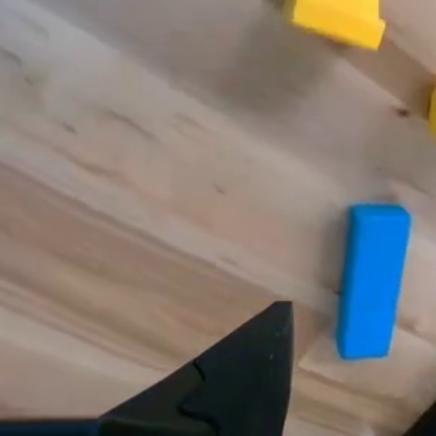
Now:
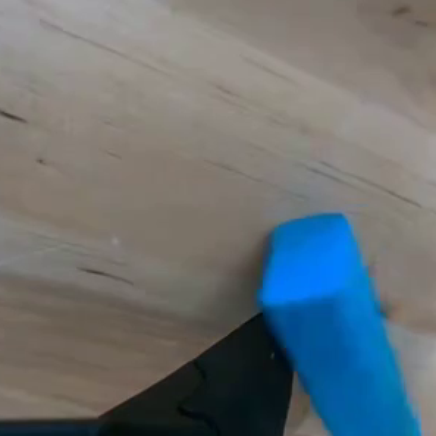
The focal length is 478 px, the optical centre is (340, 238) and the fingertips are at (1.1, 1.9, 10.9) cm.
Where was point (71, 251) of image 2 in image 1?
[221, 249]
